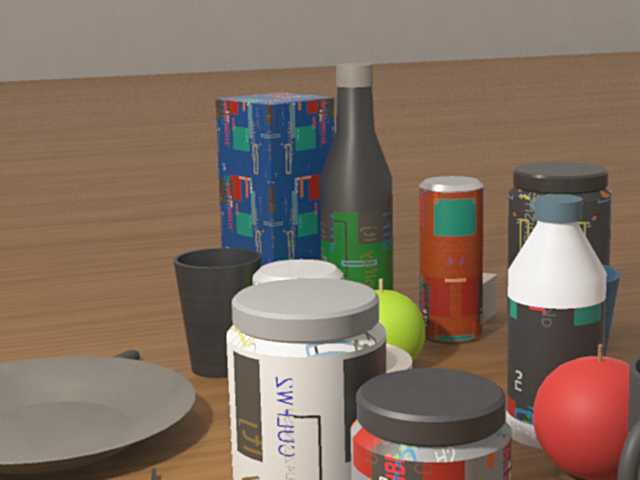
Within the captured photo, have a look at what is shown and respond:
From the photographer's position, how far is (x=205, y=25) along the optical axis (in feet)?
12.643

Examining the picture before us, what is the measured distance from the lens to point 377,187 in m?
0.959

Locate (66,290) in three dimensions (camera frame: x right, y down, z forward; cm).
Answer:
(-25.3, 5.0, 119.2)

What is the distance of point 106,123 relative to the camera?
2560 mm

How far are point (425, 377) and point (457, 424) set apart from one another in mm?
55

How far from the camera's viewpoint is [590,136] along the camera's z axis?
2195 mm

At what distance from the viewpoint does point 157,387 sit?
0.854 meters

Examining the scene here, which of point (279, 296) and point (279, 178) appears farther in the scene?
point (279, 178)

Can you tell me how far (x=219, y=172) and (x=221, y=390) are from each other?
8.45 inches

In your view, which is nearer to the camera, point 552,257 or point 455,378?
point 455,378

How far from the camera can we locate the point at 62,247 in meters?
1.384

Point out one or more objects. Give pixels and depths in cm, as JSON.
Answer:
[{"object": "can", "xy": [451, 258], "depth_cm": 97.1}, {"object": "bottle", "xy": [357, 187], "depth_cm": 95.4}]

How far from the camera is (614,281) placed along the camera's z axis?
86.2cm

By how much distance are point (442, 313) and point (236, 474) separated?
1.277 feet

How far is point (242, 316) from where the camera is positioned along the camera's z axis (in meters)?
0.603

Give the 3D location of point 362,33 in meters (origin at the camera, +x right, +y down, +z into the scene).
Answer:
(0.143, -0.696, 4.025)

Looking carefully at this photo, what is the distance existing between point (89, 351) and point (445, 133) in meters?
1.388

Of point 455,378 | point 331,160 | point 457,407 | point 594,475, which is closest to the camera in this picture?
point 457,407
